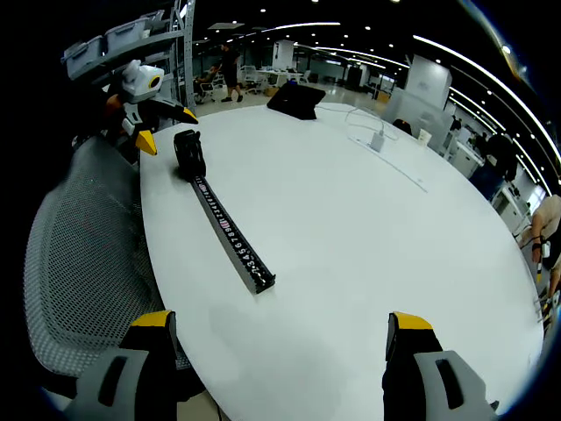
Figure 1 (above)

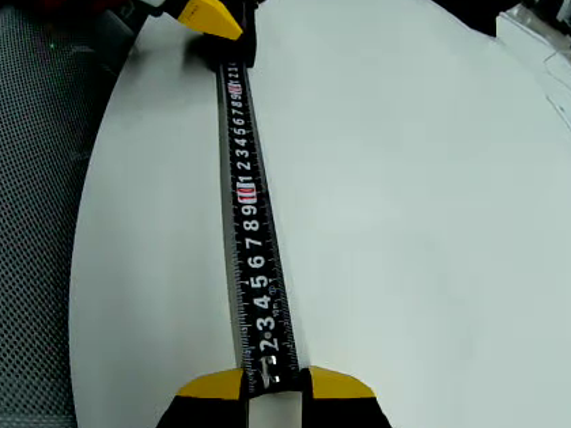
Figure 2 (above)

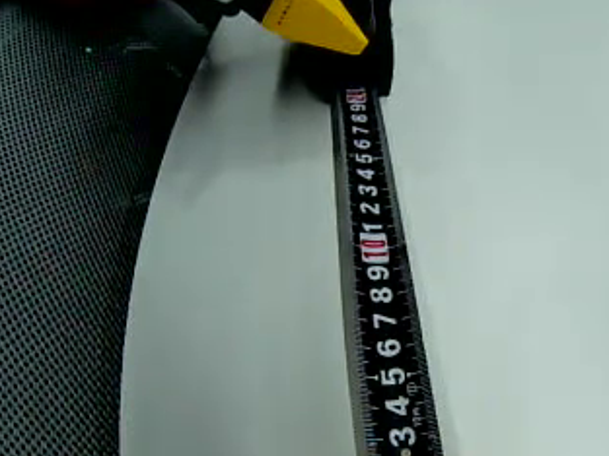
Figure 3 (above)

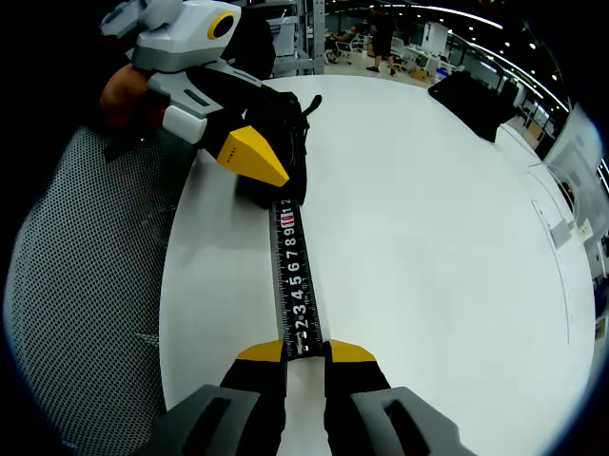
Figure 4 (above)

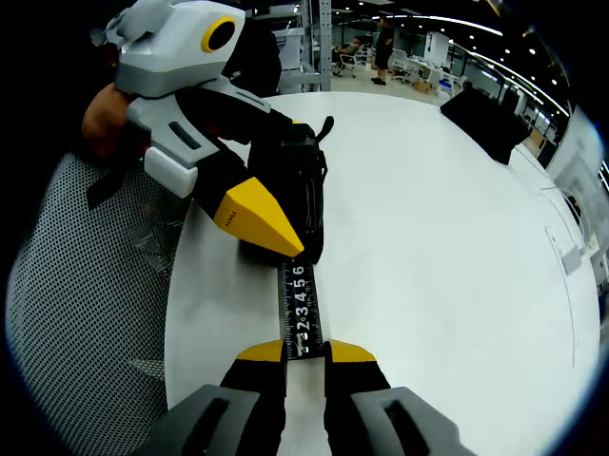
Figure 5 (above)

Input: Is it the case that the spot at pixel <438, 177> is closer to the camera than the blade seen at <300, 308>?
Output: nope
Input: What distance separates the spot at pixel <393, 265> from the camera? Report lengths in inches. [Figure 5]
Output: 6.1 inches
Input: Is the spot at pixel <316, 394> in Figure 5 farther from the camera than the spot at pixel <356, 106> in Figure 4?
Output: nope
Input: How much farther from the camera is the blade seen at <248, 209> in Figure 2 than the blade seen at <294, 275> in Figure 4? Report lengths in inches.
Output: 0.8 inches
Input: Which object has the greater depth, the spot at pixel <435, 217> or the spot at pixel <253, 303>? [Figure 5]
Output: the spot at pixel <435, 217>
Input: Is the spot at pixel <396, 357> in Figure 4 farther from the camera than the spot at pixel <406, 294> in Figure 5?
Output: nope
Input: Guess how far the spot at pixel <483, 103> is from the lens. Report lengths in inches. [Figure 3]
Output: 7.9 inches
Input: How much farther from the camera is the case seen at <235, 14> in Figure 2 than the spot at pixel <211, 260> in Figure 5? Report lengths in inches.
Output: 1.3 inches
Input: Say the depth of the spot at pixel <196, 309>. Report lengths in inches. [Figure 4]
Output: 5.4 inches
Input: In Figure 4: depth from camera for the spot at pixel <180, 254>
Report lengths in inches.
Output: 6.3 inches
